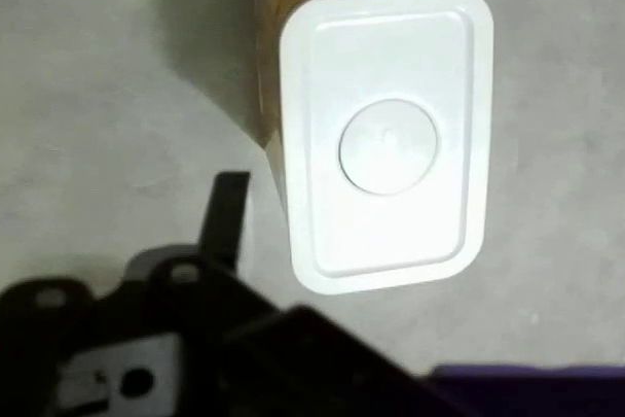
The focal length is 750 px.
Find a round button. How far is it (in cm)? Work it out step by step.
Pixel: (391, 141)
Opposite edges: (339, 147), (437, 147)
Apparent span = 437 − 339 = 98 px
Actual span ≈ 5.0 cm
Depth = focal length × actual span ÷ apparent span = 750 × 5.0 ÷ 98 = 38.3 cm
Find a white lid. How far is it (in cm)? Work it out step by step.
Pixel: (387, 48)
Opposite edges: (282, 141), (488, 137)
Apparent span = √((488 − 282)² + (141 − 137)²) = 206 px
Actual span ≈ 10.4 cm
Depth = focal length × actual span ÷ apparent span = 750 × 10.4 ÷ 206 = 37.9 cm
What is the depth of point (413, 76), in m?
0.364
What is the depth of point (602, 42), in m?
0.560
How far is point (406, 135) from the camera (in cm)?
37.4
